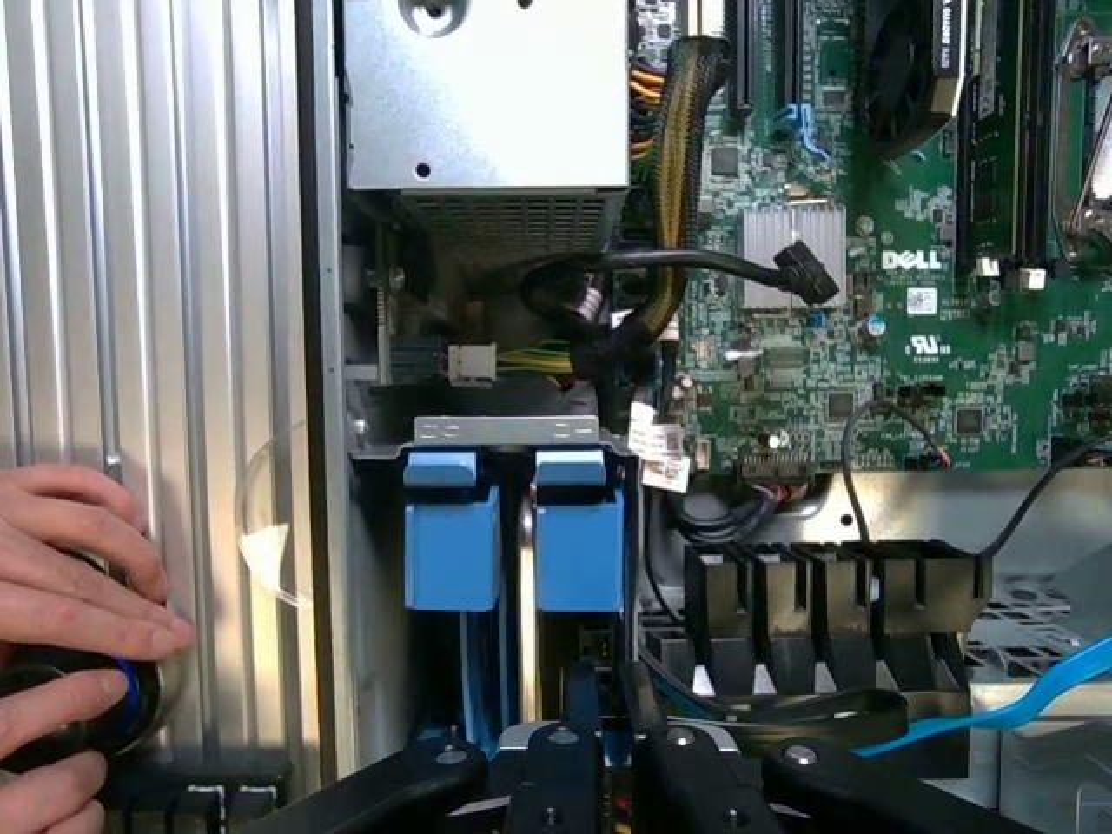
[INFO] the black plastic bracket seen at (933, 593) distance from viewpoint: 234 mm
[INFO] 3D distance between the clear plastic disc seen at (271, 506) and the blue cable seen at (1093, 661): 320 mm
